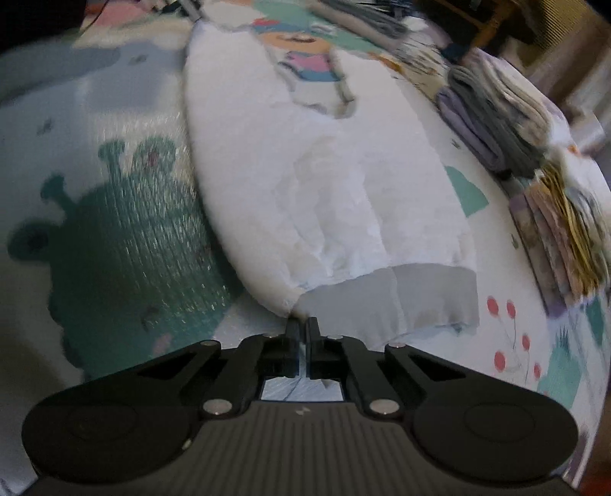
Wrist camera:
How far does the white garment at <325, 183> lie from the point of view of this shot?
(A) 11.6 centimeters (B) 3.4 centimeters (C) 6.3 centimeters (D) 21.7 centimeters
(D) 21.7 centimeters
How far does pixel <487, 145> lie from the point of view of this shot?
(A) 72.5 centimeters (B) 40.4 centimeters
(B) 40.4 centimeters
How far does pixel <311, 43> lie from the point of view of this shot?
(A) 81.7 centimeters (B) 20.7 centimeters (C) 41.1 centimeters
(C) 41.1 centimeters
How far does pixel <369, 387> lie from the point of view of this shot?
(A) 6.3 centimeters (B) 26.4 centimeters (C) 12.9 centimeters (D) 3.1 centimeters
(A) 6.3 centimeters
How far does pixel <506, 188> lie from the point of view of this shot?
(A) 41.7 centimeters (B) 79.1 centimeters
(A) 41.7 centimeters
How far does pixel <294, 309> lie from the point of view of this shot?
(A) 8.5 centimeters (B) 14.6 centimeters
(B) 14.6 centimeters
